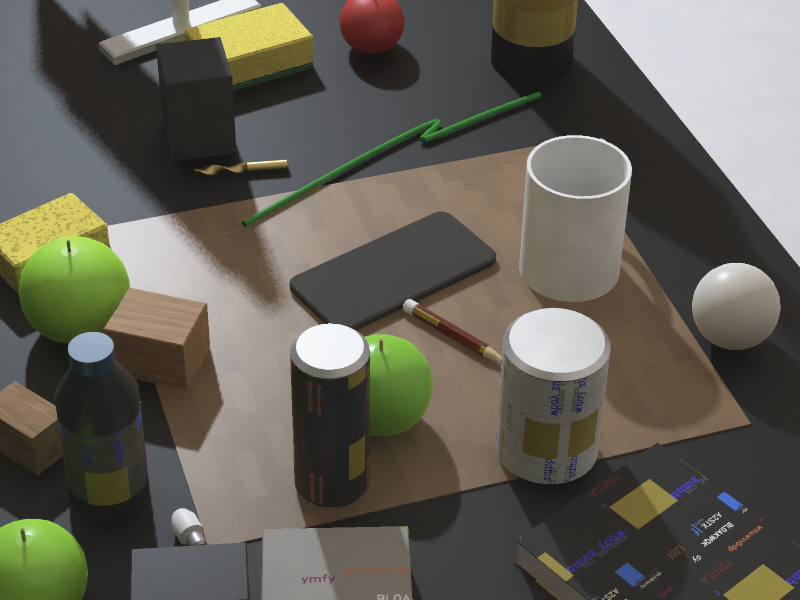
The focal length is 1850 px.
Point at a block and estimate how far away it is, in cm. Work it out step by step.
Pixel: (159, 337)
Endpoints: (104, 327), (208, 349)
Size in the image = √((208 - 104)² + (349 - 327)²) = 106 px
True size ≈ 8.3 cm
Distance from the camera = focal length × true size / size in the image = 1850 × 8.3 / 106 = 144.9 cm
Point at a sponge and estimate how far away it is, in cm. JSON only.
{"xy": [260, 44], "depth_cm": 167.9}
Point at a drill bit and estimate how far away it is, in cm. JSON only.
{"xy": [245, 167], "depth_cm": 158.9}
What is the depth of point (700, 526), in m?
1.263
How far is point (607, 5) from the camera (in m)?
3.066
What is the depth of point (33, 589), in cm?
117.5
